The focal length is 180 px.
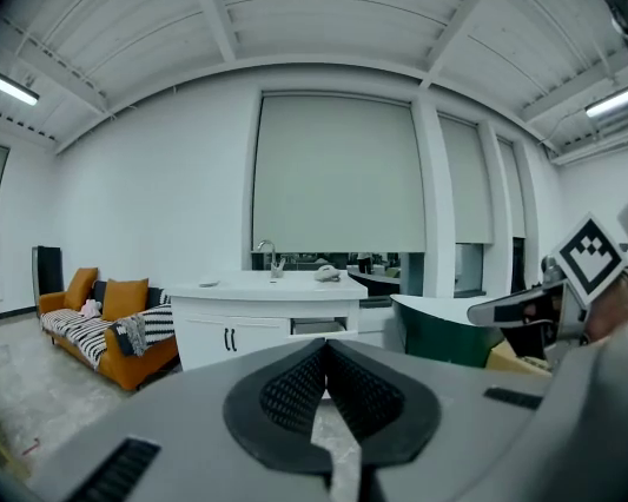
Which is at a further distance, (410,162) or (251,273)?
(410,162)

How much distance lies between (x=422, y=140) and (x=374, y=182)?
29.07 inches

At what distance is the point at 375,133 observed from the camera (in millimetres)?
1537

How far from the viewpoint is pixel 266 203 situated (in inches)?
59.04

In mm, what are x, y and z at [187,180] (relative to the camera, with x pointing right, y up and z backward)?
(-1088, 602, -1310)

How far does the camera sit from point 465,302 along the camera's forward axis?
101.2cm

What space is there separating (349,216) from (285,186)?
61.4 centimetres

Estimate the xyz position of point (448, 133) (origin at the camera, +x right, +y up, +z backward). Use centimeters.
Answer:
(157.0, 140.4, -156.0)

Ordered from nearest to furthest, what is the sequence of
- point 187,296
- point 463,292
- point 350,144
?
point 187,296
point 350,144
point 463,292

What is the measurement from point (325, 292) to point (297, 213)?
0.890 m

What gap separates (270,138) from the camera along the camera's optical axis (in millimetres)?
1508

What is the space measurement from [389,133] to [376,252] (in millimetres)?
1242

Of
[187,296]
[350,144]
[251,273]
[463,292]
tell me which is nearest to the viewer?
[187,296]

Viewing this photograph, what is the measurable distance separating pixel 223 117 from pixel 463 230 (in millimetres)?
2656

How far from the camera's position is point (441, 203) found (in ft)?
4.546

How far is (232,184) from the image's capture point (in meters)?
1.317

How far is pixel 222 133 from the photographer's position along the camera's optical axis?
1.323 metres

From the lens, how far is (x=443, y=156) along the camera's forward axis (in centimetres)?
140.0

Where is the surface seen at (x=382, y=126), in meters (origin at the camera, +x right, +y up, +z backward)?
(0.689, 1.288, -1.541)

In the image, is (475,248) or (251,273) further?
(475,248)

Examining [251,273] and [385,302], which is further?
[385,302]

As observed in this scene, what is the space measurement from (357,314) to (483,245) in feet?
7.232

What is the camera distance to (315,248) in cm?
150.8
